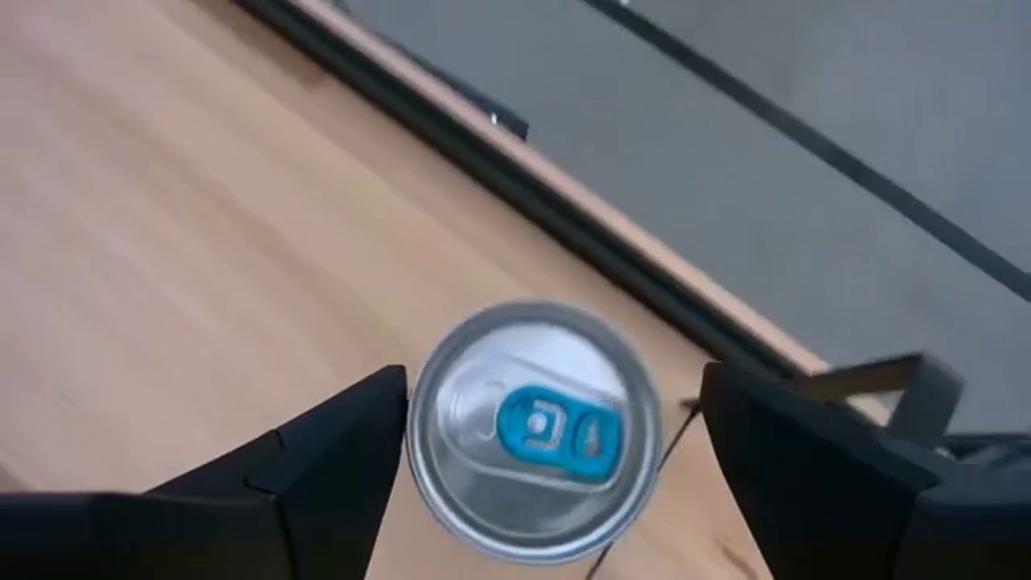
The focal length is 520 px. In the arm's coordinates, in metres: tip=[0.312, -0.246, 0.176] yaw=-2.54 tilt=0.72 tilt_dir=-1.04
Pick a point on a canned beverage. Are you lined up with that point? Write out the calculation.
Canned beverage: at (535, 434)
Where the gripper would land, going straight down: (563, 381)
Gap right in the picture: about -0.007 m
Gap up in the picture: about -0.011 m
Picture right, in the arm's axes = (cos(yaw), sin(yaw)) = (cos(-2.54), sin(-2.54)) = (-0.824, -0.566)
Picture up, in the arm's axes = (-sin(yaw), cos(yaw)) = (0.566, -0.824)
Move = gap right * picture right + gap up * picture up = -0.007 * (-0.824, -0.566) + (-0.011) * (0.566, -0.824) = (0.000, 0.013) m
New position = tip + move = (0.312, -0.246) + (0.000, 0.013) = (0.312, -0.233) m
Distance to move = sqrt(0.000^2 + 0.013^2) = 0.013 m
Lined up (within 0.02 m)? 0.013 < 0.02, so yes
